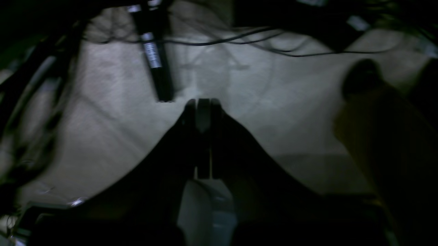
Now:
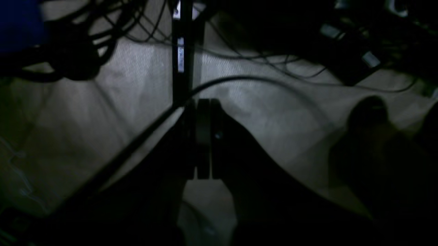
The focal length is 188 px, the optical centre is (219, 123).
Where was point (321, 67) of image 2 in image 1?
[306, 38]
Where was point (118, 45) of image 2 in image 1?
[82, 48]
